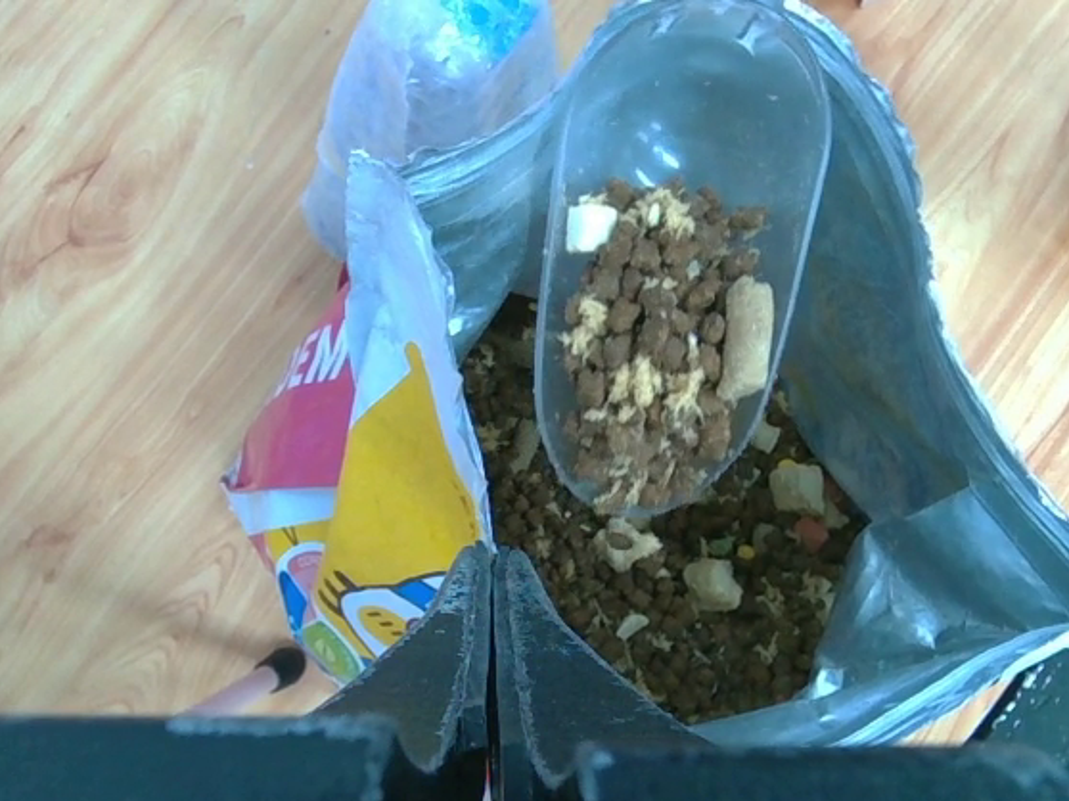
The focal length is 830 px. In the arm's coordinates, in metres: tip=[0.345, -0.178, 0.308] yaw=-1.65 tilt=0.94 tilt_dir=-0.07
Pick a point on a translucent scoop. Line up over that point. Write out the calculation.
Translucent scoop: at (698, 106)
Going straight down, the gripper lands at: (496, 526)
Gap right in the picture ≈ 0.045 m
Gap up in the picture ≈ 0.103 m
Picture right, in the arm's axes = (cos(yaw), sin(yaw)) = (cos(-1.65), sin(-1.65)) = (-0.079, -0.997)
Picture up, in the arm's axes = (-sin(yaw), cos(yaw)) = (0.997, -0.079)
Move = gap right × picture right + gap up × picture up = 0.045 × (-0.079, -0.997) + 0.103 × (0.997, -0.079) = (0.099, -0.053) m
New position = tip + move = (0.345, -0.178) + (0.099, -0.053) = (0.444, -0.231) m
Distance to move = √(0.099² + (-0.053)²) = 0.112 m
Lined up before moving (within 0.02 m)? 0.112 ≥ 0.02, so no
